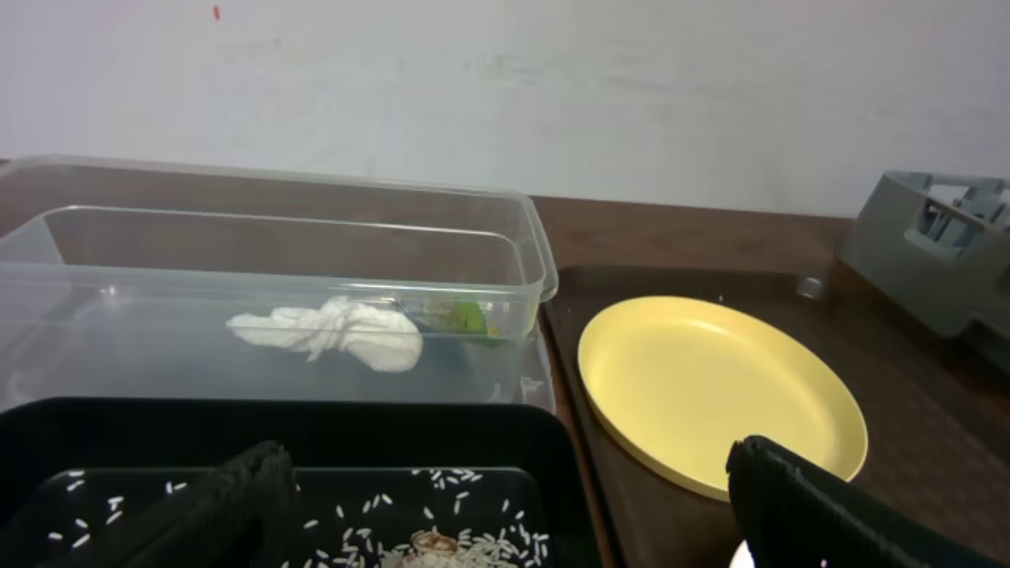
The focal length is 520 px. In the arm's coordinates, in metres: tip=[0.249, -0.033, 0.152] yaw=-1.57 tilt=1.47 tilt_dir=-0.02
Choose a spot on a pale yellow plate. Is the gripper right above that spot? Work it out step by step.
Pale yellow plate: at (703, 379)
Going straight down, the gripper lands: below the image
Error right in the image ≈ 0.162 m
Error up in the image ≈ 0.211 m
Image right, in the arm's axes = (cos(yaw), sin(yaw)) = (cos(-1.57), sin(-1.57)) = (0.001, -1.000)
Image up, in the arm's axes = (-sin(yaw), cos(yaw)) = (1.000, 0.001)
Move = error right * image right + error up * image up = 0.162 * (0.001, -1.000) + 0.211 * (1.000, 0.001) = (0.211, -0.162) m
New position = tip + move = (0.249, -0.033) + (0.211, -0.162) = (0.460, -0.195) m
Distance to move = sqrt(0.211^2 + (-0.162)^2) = 0.266 m
Lined up (within 0.02 m)? 0.266 >= 0.02, so no
